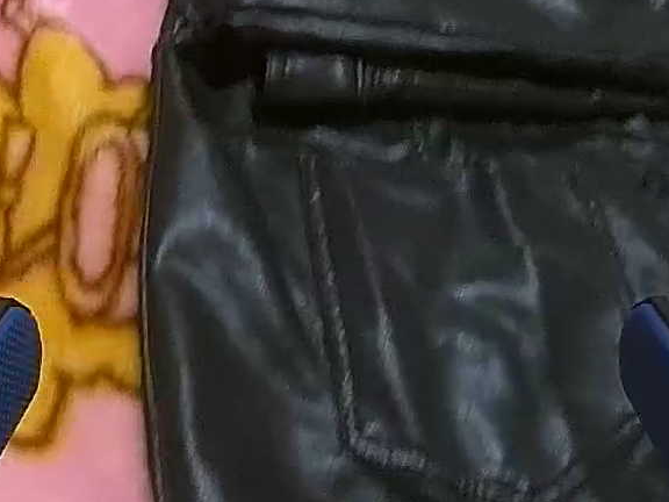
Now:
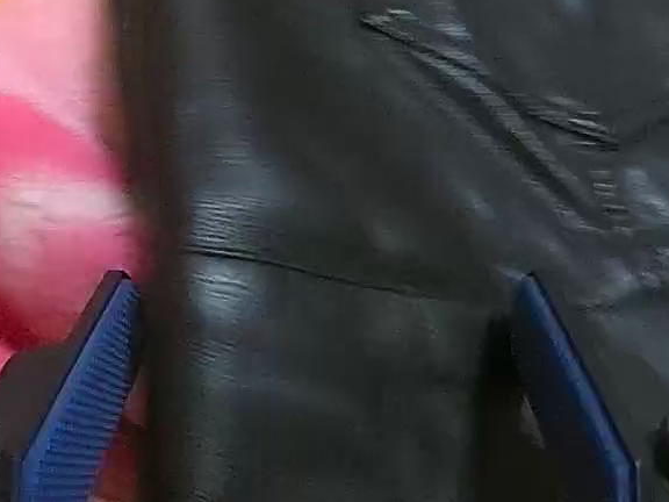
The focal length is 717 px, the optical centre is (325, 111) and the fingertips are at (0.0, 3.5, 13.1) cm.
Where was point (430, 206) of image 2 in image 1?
out of view
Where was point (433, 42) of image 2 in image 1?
[394, 452]
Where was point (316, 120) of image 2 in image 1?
out of view
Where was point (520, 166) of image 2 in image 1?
out of view
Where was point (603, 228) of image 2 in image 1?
out of view
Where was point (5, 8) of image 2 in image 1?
[74, 454]
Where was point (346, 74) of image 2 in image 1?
out of view
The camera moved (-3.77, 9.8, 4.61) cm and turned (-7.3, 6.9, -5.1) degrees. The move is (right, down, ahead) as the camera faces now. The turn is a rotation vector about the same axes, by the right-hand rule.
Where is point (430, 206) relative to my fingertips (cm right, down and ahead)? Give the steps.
Match in image 1: out of view, so can't triangulate
Estimated depth: about 13.7 cm
Right of the camera = (x - centre x) * depth / focal length = (430 - 325) * 13.7 / 717 = 2.0 cm
Down from the camera = (y - centre y) * depth / focal length = (206 - 111) * 13.7 / 717 = 1.8 cm
From the fingertips = (right, down, depth) - fingertips = (2.0, 1.8, 13.7) - (0.0, 3.5, 13.1) = (2.0, -1.7, 0.6) cm
If I closed now, would that point be between the fingertips? maybe
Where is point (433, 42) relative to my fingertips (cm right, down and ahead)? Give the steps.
Match in image 1: (394, 452)
Lens distortion: too large to triangulate
Estimated depth: about 17.2 cm
Right of the camera = (x - centre x) * depth / focal length = (433 - 325) * 17.2 / 717 = 2.6 cm
Down from the camera = (y - centre y) * depth / focal length = (42 - 111) * 17.2 / 717 = -1.7 cm
From the fingertips = (right, down, depth) - fingertips = (2.6, -1.7, 17.2) - (0.0, 3.5, 13.1) = (2.6, -5.2, 4.1) cm
If I closed now, would that point be between the fingertips? no
